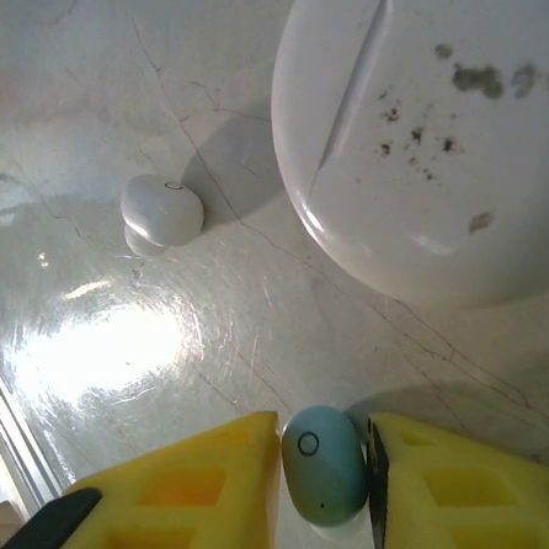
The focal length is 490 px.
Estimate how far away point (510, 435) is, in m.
0.075
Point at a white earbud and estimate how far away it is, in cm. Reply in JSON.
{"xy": [163, 211], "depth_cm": 10.8}
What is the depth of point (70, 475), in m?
0.229
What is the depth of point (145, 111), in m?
0.124
